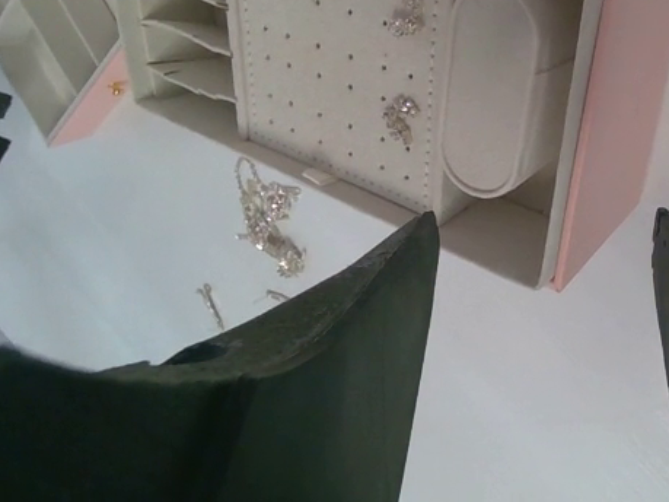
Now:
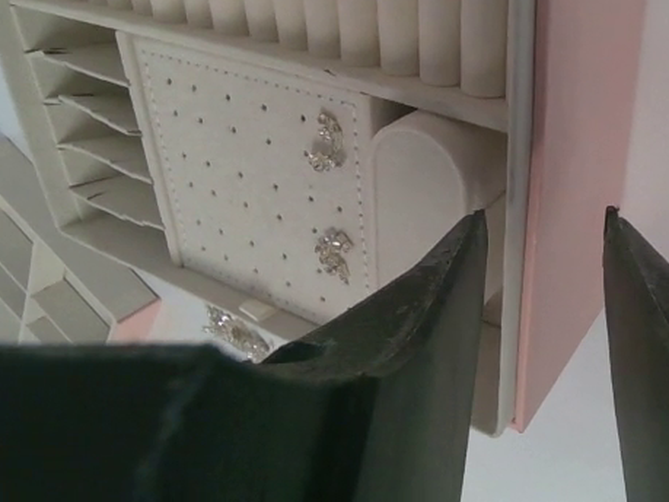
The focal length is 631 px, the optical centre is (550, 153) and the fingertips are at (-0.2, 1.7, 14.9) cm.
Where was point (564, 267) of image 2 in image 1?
[612, 146]
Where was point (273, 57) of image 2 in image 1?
out of view
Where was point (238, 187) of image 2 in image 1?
[314, 59]
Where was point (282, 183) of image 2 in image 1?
[357, 52]
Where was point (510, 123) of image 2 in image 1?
out of view
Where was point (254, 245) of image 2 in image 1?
[321, 116]
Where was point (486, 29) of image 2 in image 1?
out of view
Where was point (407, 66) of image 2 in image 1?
out of view
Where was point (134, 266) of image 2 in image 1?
[201, 137]
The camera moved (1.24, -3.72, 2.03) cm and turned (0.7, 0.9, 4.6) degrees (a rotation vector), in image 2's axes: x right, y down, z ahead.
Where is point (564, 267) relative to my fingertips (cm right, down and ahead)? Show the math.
In image 1: (612, 146)
Lens distortion: small
Corrected for the turn = (612, 146) rotated by (-0.7, -0.9, -4.6) degrees = (602, 149)
Shift in y = 149 − 267 = -118 px
Pixels from centre = 149 − 153 = -4 px
Depth = (focal length × move down − pixels from centre × move ahead) / shift = (631 × (-3.72) − (-4) × 2.03) / (-118) = (-2347.32 − (-8.12)) / (-118) = -2339.2 / (-118) = 19.8 cm
Right of the camera = (x − centre x) × depth / focal length = (564 − 550) × 19.8 / 631 = 0.4 cm
Down from the camera = (y − centre y) × depth / focal length = (267 − 153) × 19.8 / 631 = 3.6 cm
From the fingertips = (right, down, depth) − fingertips = (0.4, 3.6, 19.8) − (-0.2, 1.7, 14.9) = (0.6, 1.9, 4.9) cm
Between the fingers? no
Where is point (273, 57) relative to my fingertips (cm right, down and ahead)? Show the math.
In image 1: out of view, so can't triangulate
Depth by eye ≈ 17.9 cm
Right of the camera = (x − centre x) × depth / focal length = (273 − 550) × 17.9 / 631 = -7.9 cm
Down from the camera = (y − centre y) × depth / focal length = (57 − 153) × 17.9 / 631 = -2.7 cm
From the fingertips = (right, down, depth) − fingertips = (-7.9, -2.7, 17.9) − (-0.2, 1.7, 14.9) = (-7.7, -4.4, 3.0) cm
Between the fingers? no
